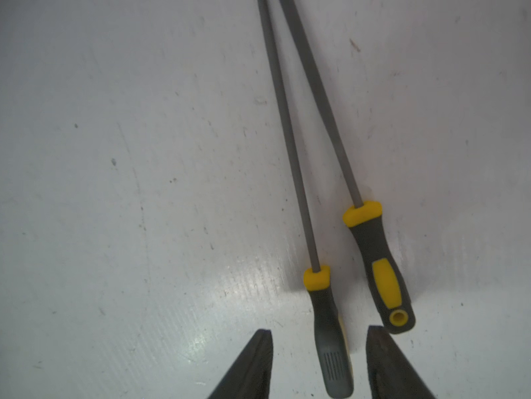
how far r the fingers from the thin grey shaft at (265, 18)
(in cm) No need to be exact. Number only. 12
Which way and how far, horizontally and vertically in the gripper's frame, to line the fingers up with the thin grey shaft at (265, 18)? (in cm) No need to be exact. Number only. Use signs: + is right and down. (-1, -11)
